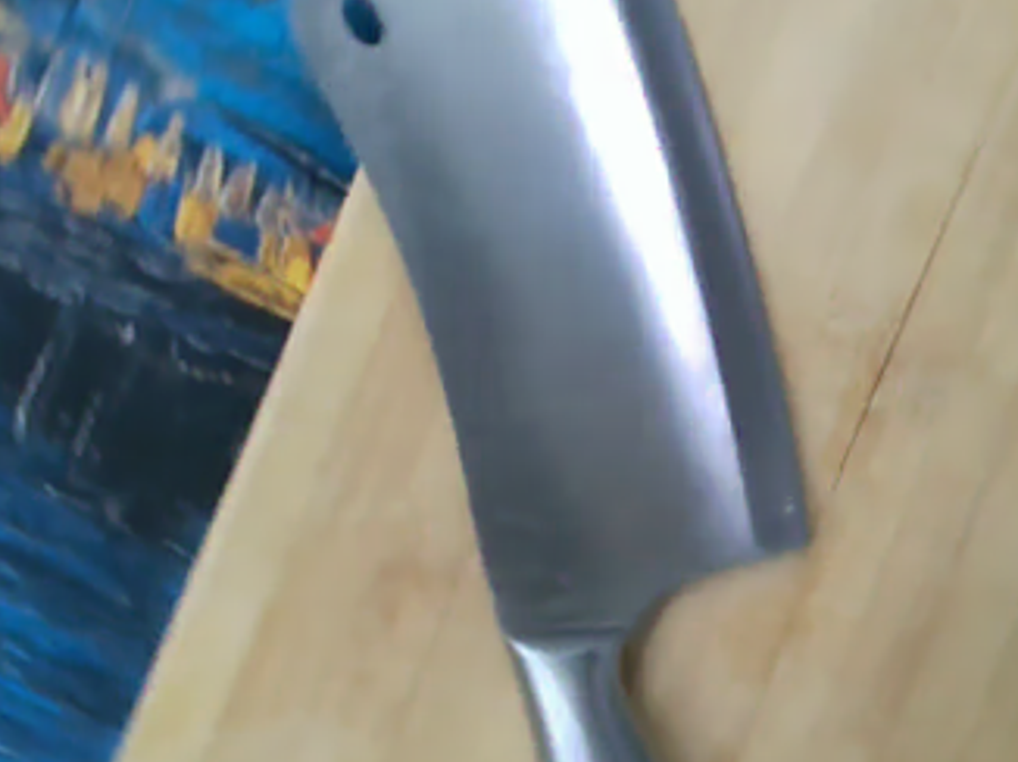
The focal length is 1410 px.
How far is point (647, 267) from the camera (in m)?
0.339
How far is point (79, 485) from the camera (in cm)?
33.7
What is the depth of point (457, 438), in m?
0.334
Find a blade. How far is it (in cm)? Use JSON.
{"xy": [488, 26], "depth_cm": 32.6}
